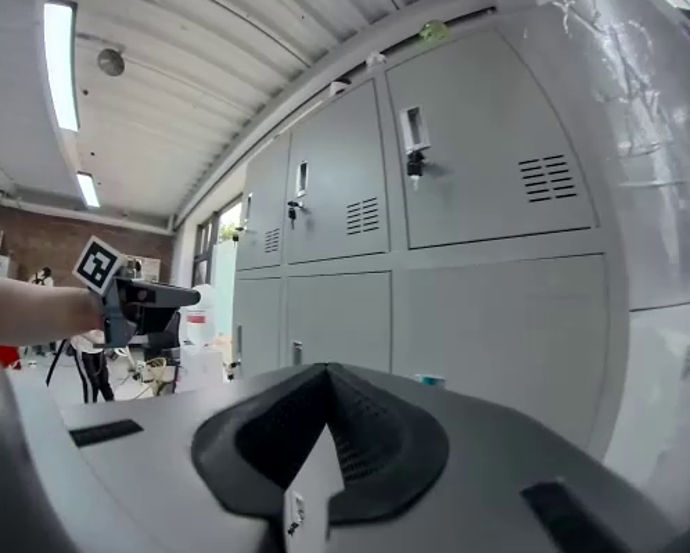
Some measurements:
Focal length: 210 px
Input: I'd like to know which is nearer the camera: the spot at pixel (347, 158) or the spot at pixel (417, 247). Answer in a sentence.
Output: Of the spot at pixel (347, 158) and the spot at pixel (417, 247), the lower depth value goes to the spot at pixel (417, 247).
Input: Quick one: depth of the spot at pixel (423, 108)? Answer in a sentence.
Output: The spot at pixel (423, 108) lies at roughly 30.0 cm from the camera.
Input: Checking: how far is the spot at pixel (331, 155) from my camera right now? Use a full sentence.
Output: The distance from the camera to the spot at pixel (331, 155) comes out to 42.8 cm.
Input: Measure how far the spot at pixel (276, 358) and the spot at pixel (341, 347) are from each other. Answer in a sentence.
Output: The straight-line distance between the spot at pixel (276, 358) and the spot at pixel (341, 347) is 21.6 cm.
Input: Camera-to-spot at pixel (276, 358) range? Answer in a sentence.
Output: From the viewpoint of this photo, the spot at pixel (276, 358) is 49.3 cm away.
Input: What depth does the camera see the spot at pixel (438, 172) at? Answer in a sentence.
Output: The distance from the camera to the spot at pixel (438, 172) is 28.8 cm.
